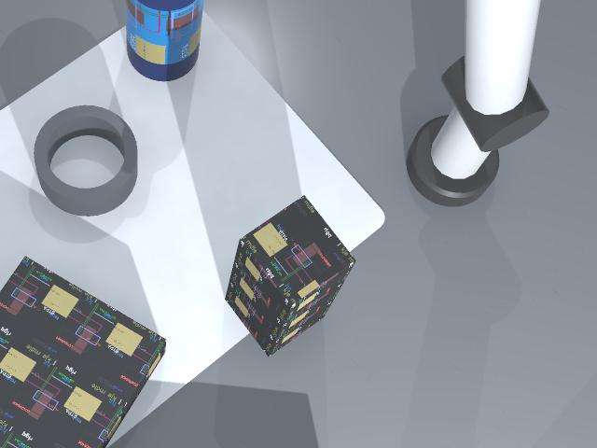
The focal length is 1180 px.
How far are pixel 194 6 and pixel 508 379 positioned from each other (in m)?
0.480

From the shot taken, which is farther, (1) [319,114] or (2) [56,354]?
(1) [319,114]

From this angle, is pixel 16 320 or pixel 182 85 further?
pixel 182 85

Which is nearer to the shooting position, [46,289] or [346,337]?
[46,289]

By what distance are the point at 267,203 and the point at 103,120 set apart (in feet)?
0.608

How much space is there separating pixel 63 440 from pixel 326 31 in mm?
523

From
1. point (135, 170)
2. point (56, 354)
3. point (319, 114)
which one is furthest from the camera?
point (319, 114)

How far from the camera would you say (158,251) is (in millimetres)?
1182

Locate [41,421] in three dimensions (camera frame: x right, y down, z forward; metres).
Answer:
(-0.230, 0.176, 1.058)

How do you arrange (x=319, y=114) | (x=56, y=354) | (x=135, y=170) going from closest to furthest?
(x=56, y=354)
(x=135, y=170)
(x=319, y=114)

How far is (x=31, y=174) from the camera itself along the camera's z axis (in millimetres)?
1192

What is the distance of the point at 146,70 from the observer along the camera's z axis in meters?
1.225

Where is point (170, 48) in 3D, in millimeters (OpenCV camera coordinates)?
(-127, -174, 1173)

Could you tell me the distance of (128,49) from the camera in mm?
1229

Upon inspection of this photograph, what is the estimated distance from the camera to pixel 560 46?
1.318 meters

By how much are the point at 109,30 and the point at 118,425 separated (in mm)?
422

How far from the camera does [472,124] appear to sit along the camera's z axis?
3.518 ft

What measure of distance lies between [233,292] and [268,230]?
14.4cm

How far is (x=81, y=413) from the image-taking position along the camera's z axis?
1.065 meters

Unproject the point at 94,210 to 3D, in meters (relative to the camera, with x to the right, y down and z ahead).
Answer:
(-0.202, -0.013, 1.171)

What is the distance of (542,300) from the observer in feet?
3.994

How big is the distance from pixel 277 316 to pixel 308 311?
4.1 centimetres

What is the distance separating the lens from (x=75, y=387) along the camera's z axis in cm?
107.2
